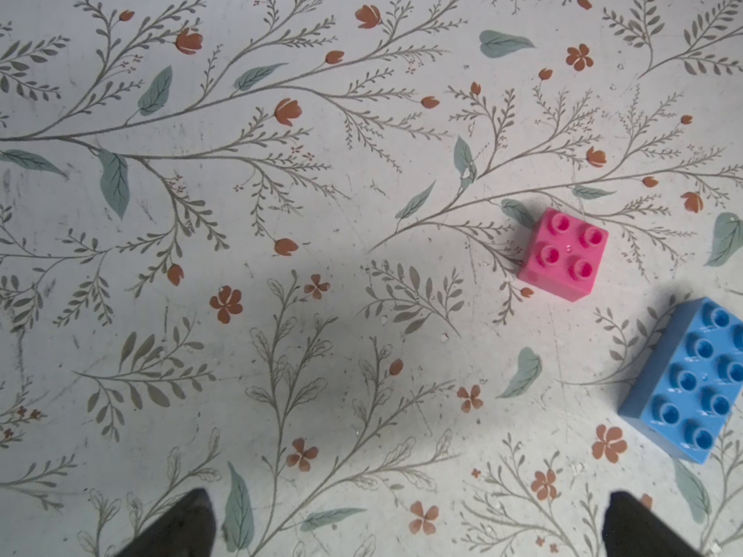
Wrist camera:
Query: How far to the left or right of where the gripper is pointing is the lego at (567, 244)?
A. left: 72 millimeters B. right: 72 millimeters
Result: B
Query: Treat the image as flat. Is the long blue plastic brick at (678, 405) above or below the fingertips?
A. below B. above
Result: B
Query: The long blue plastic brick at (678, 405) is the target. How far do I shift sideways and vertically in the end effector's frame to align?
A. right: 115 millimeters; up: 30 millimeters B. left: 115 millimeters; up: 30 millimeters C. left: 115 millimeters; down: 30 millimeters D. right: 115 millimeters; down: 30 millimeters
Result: D
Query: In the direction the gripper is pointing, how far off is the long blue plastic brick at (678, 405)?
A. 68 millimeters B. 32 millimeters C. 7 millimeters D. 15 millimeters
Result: A
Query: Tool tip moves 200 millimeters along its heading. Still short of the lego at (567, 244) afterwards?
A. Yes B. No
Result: B
